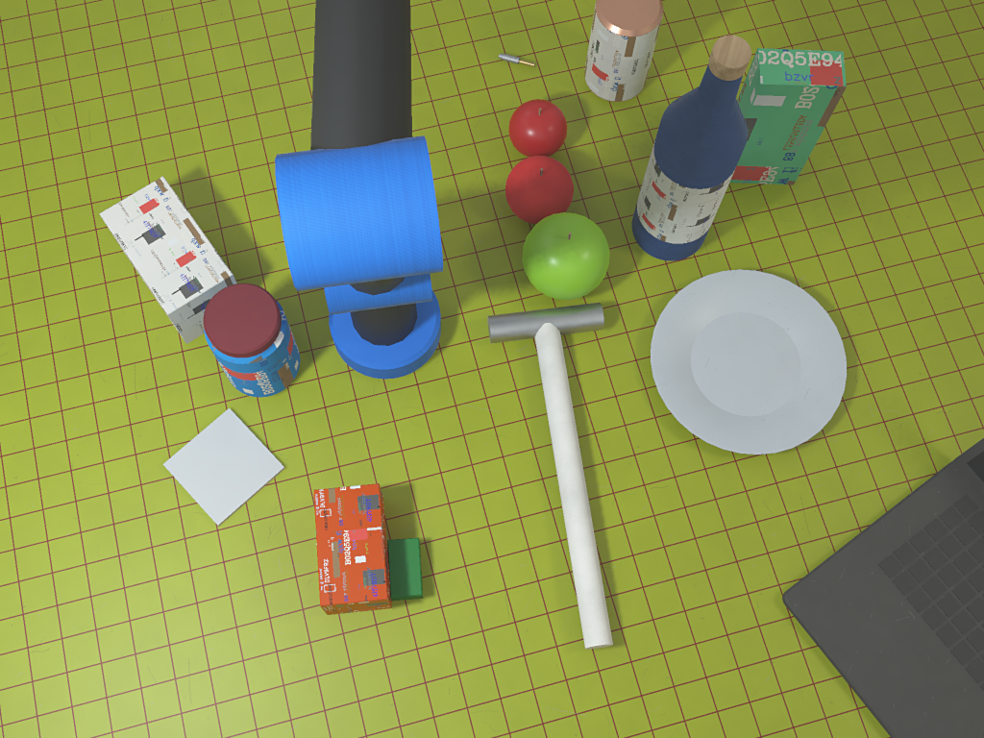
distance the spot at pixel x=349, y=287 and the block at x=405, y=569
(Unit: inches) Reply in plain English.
I'd say 10.3 inches.
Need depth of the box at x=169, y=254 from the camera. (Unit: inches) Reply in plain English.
About 42.7 inches from the camera.
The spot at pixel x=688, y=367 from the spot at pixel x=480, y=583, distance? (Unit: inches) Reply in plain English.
Around 11.4 inches.
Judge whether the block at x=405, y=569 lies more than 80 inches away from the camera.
No
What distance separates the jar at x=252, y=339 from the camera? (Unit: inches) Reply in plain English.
Around 39.9 inches.
